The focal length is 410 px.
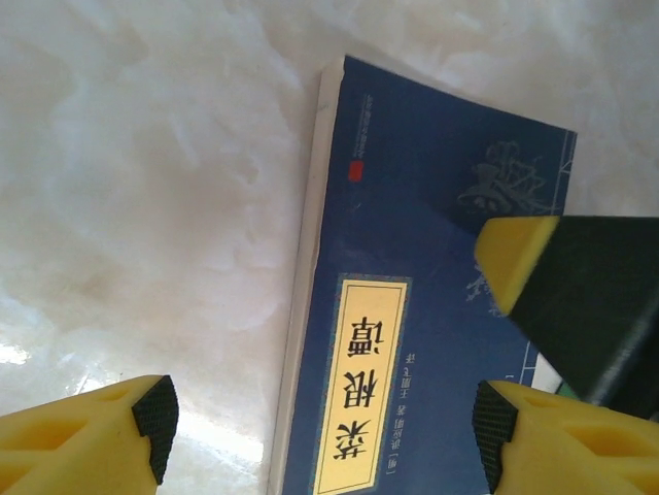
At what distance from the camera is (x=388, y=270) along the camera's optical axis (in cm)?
16.2

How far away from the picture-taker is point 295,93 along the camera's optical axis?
154mm

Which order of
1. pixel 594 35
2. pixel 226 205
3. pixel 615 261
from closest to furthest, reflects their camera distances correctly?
pixel 615 261, pixel 226 205, pixel 594 35

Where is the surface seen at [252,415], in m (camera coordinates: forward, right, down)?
(0.165, -0.029, 0.067)

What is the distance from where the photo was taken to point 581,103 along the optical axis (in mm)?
202

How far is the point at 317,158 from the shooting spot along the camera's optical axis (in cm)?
15.2

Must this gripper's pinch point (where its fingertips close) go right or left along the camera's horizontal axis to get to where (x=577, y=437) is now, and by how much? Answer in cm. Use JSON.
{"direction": "right", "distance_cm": 4.4}

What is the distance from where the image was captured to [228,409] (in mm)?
161

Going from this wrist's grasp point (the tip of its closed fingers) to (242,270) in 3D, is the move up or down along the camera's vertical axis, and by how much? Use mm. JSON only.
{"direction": "up", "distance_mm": 27}

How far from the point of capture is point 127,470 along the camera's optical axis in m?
0.072

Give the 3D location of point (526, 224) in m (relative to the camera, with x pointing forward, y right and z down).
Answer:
(0.134, 0.068, -0.009)

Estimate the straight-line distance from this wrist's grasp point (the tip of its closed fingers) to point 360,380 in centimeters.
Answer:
7.4

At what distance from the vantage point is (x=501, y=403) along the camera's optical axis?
0.266 ft

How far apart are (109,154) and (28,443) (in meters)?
0.096

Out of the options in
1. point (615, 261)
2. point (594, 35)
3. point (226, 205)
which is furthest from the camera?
point (594, 35)

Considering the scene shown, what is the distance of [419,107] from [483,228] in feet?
0.180

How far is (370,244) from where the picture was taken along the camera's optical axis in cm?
15.6

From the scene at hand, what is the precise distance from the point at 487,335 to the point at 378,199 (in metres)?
0.088

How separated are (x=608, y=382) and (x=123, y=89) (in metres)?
0.174

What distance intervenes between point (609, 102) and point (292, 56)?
17.0cm

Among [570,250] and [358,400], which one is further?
[358,400]

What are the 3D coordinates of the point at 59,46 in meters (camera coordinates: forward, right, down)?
(0.126, -0.083, -0.064)

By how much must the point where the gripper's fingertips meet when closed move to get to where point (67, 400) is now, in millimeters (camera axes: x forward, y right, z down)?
(-17, -50, -6)

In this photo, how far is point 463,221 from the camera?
0.174 meters

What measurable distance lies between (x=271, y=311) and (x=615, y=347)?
113 millimetres

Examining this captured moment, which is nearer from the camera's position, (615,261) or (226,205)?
(615,261)
